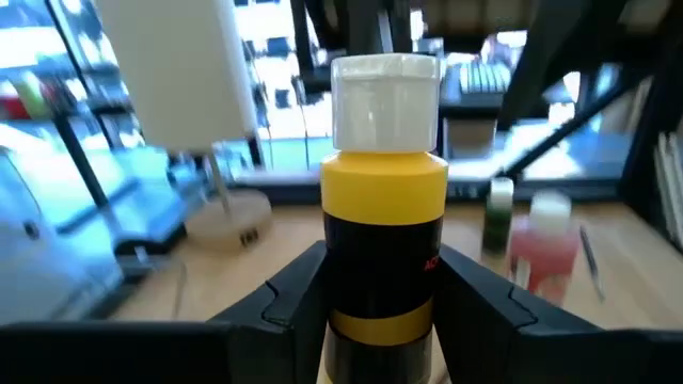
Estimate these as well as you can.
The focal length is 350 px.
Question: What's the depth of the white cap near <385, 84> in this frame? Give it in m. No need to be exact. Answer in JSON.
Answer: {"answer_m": 0.08}

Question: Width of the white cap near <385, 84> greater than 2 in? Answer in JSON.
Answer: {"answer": false}

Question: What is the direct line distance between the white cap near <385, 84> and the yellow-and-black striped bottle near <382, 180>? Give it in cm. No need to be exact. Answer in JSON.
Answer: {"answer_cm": 2}

